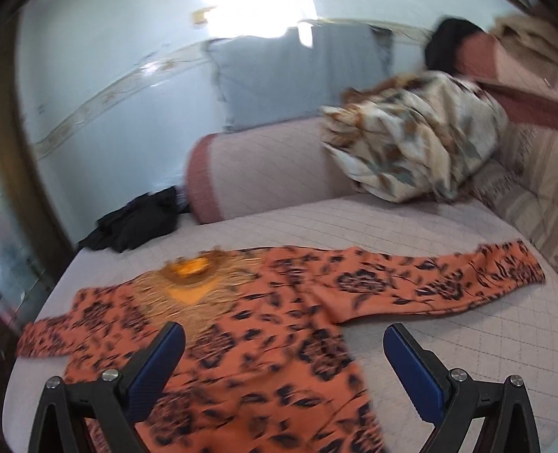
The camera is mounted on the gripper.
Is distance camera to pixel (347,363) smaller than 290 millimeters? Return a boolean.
true

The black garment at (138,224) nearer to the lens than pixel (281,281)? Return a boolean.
false

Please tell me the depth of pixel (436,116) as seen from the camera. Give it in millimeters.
437 millimeters

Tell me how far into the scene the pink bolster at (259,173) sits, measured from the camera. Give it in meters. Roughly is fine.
0.64 meters

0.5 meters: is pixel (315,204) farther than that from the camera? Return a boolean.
true

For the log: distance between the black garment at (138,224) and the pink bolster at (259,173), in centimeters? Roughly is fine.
36 centimeters

